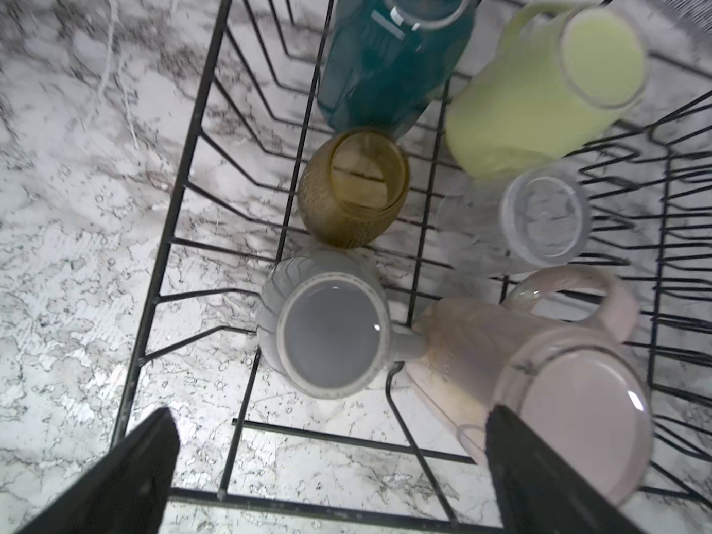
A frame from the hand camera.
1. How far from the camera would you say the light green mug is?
18.3 centimeters
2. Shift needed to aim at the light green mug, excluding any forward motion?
Right 12.7 centimeters; up 7.3 centimeters
